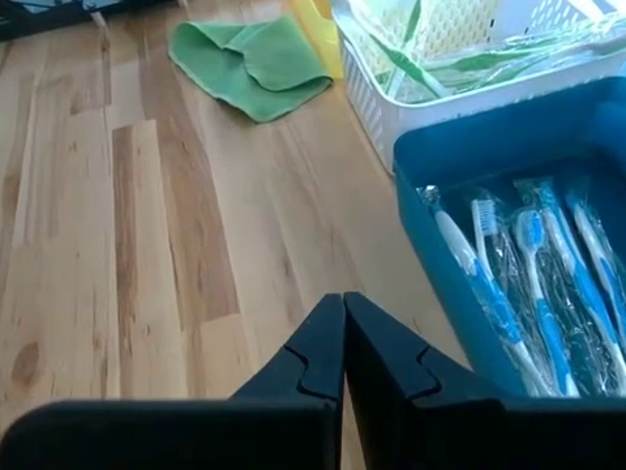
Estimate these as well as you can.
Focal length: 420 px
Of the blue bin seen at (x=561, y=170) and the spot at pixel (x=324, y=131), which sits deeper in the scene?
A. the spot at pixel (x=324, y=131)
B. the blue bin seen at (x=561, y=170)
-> A
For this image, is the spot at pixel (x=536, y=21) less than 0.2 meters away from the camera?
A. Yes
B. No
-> B
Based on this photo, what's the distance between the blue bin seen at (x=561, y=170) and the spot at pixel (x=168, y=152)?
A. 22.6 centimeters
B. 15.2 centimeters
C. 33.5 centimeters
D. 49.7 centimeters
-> C
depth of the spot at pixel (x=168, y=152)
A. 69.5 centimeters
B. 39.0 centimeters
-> B
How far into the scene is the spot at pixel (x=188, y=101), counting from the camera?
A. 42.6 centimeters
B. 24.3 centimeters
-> A
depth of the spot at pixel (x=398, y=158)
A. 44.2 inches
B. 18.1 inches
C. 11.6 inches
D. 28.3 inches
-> C
